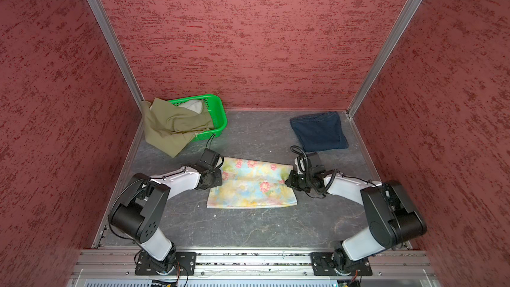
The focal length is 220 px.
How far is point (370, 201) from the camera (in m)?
0.477
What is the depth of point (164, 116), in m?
1.143
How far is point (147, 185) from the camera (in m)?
0.517
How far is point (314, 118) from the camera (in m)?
1.164
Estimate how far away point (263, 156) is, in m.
1.047
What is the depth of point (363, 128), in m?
1.180
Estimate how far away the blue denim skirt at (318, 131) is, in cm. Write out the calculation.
Edges: (296, 134), (341, 128)
Real span: about 22.1 cm
Span in the image = sqrt((341 - 296)^2 + (134 - 128)^2) = 45 px
Depth = focal length * real span / span in the image = 220 * 22.1 / 45 = 108.0 cm
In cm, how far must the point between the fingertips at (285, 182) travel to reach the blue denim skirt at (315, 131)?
34.1
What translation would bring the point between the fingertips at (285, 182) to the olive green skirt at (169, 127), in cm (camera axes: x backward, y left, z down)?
-18.7, 57.3, -24.8
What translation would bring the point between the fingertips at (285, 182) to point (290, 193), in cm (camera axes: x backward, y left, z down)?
6.1, -0.5, 2.9
